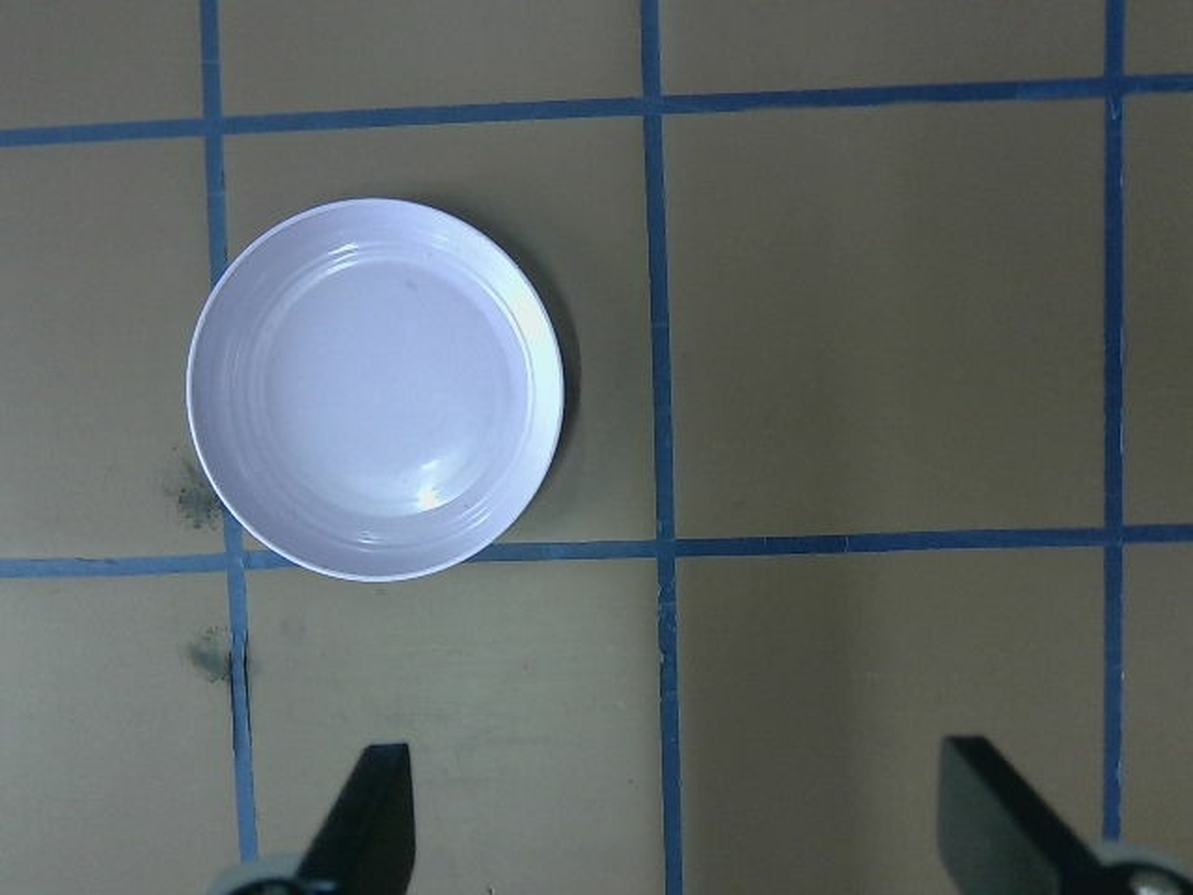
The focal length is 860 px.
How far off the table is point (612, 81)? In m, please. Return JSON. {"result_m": 0.000}
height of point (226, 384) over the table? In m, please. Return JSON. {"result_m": 0.017}
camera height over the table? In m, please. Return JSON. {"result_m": 0.474}
